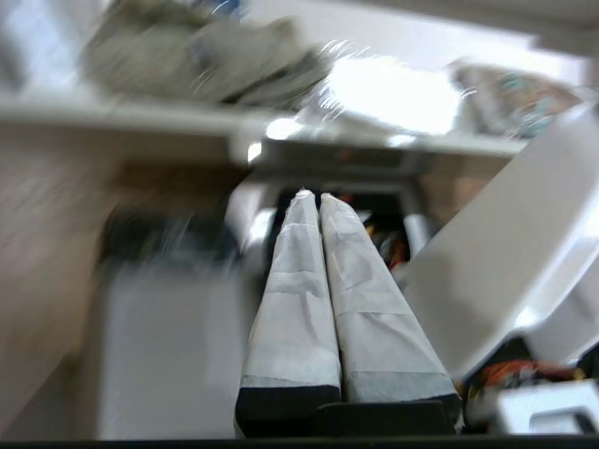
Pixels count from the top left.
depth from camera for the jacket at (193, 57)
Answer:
46.2 centimetres
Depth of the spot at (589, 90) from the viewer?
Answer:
82.4 centimetres
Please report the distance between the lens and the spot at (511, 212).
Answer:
33.5 centimetres
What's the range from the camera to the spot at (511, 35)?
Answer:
80.4 centimetres
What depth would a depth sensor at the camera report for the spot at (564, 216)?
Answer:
30.0 centimetres
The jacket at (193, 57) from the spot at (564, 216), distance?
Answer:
39.6 centimetres
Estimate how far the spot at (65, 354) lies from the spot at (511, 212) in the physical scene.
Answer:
94.9 centimetres
